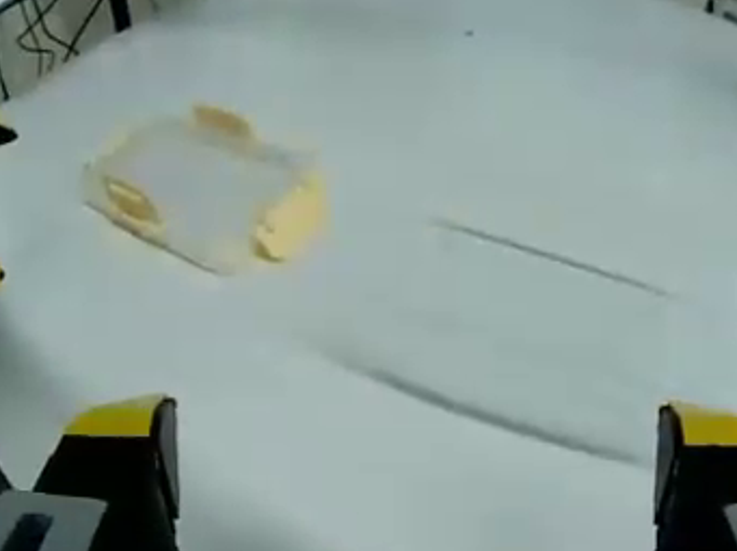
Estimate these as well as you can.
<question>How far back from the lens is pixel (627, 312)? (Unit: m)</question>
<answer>Along the camera's viewing axis, pixel (627, 312) is 0.224 metres out.</answer>
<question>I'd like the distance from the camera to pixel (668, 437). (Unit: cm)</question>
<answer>The z-distance from the camera to pixel (668, 437) is 8.4 centimetres.</answer>
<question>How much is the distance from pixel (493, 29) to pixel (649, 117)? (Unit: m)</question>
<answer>The 3D distance between pixel (493, 29) and pixel (649, 117) comes to 0.243 metres.</answer>
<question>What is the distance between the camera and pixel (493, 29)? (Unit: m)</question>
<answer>Pixel (493, 29) sits 0.499 metres from the camera.</answer>
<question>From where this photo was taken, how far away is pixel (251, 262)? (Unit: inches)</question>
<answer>Measured from the camera, pixel (251, 262) is 10.1 inches away.</answer>
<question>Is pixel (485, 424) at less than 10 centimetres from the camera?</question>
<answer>no</answer>
